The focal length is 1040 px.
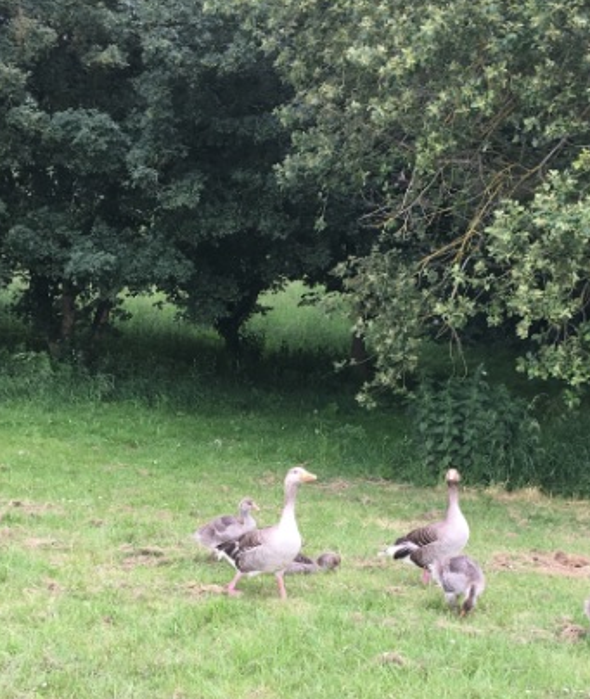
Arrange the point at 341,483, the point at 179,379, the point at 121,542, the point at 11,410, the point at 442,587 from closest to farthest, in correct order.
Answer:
the point at 442,587
the point at 121,542
the point at 341,483
the point at 11,410
the point at 179,379

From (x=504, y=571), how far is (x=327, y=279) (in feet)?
43.0

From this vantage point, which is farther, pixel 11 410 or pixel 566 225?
pixel 11 410

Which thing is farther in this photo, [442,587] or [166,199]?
[166,199]

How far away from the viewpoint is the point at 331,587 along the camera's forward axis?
8992 millimetres

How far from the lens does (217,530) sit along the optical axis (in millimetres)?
9613

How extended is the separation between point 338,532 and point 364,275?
4.91 metres

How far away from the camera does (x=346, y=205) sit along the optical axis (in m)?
19.2

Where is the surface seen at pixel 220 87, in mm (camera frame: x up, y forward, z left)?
(4816, 19289, 1353)

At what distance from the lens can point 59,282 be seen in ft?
73.3

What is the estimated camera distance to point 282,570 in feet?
28.0

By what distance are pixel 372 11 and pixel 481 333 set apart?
9.82 metres

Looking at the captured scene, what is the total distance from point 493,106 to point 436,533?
6.24 m

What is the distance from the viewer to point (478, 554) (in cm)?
1075

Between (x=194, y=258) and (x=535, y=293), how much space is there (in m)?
10.8

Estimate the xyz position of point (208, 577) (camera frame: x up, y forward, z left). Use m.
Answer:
(-1.97, 9.08, 0.74)

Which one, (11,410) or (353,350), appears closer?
(11,410)

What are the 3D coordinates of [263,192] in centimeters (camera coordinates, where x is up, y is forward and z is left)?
(295, 1973, 58)

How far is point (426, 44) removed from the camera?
12.2m

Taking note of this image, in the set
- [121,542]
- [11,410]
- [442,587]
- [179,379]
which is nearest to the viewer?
[442,587]

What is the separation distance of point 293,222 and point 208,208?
5.27ft

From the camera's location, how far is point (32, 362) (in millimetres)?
20893

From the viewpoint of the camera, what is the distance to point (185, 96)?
1905cm
